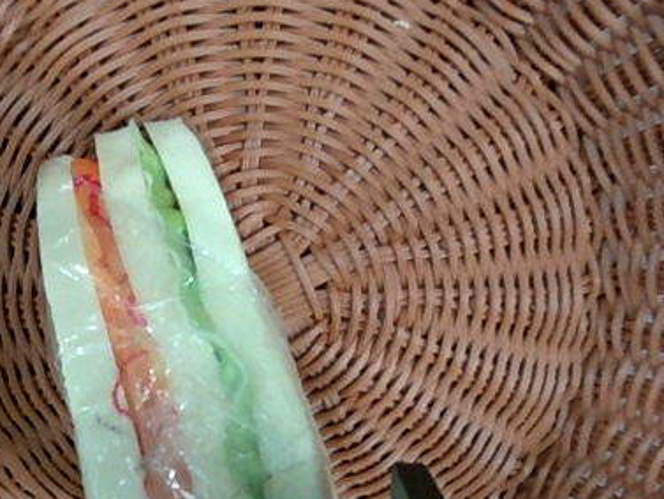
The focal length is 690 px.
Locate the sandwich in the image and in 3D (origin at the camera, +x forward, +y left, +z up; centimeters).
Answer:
(189,432), at (13.8, 2.9, -3.8)

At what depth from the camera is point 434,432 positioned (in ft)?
0.740

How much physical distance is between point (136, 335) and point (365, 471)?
109mm

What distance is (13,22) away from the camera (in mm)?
195

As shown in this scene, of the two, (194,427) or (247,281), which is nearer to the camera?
(194,427)

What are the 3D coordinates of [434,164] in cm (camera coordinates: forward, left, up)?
(21.4, -3.0, 2.6)

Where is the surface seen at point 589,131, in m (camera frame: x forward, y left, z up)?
(0.218, -0.077, 0.036)

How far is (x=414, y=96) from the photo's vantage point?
0.213m

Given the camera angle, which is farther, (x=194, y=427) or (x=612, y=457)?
(x=612, y=457)

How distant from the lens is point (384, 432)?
22.4 centimetres

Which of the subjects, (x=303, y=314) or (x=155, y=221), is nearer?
(x=155, y=221)

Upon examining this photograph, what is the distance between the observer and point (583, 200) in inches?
8.80

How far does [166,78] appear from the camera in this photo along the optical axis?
20.4 cm

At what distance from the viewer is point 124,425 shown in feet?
0.456

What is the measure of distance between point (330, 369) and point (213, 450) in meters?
0.087

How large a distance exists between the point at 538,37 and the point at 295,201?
0.281ft

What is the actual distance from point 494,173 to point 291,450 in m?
0.114

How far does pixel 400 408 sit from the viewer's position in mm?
223
